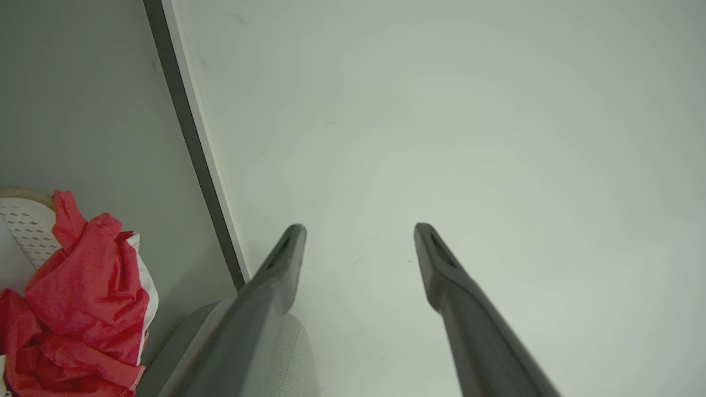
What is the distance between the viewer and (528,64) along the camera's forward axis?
0.522m

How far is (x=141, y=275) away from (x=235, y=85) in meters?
0.436

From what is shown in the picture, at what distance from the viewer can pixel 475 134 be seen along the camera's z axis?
60.4cm

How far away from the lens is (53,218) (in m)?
0.281

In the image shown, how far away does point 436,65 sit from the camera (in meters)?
0.540

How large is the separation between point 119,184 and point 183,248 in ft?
0.789

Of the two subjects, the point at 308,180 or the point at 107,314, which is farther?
the point at 308,180

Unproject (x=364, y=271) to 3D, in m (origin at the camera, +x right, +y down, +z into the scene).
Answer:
(0.034, 0.195, 0.859)

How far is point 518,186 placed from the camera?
659 millimetres

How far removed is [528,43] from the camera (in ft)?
1.653

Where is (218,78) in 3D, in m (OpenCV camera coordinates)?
(-0.303, -0.295, 0.594)

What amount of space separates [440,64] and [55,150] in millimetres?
687

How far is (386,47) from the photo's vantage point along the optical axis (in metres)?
0.532

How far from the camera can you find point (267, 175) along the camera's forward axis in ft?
2.334

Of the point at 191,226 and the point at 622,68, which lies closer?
the point at 622,68

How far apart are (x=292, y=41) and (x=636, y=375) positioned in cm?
169.1

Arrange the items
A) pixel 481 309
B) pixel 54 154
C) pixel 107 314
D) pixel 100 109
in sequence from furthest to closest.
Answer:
pixel 100 109, pixel 54 154, pixel 107 314, pixel 481 309

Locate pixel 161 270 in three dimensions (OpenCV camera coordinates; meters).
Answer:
(-0.457, 0.144, 0.628)

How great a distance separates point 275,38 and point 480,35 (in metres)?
0.404

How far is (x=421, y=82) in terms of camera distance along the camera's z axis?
0.559 metres

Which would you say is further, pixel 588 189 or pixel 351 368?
pixel 351 368

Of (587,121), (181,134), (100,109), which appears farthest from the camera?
(181,134)

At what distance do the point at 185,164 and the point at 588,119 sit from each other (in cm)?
95.1
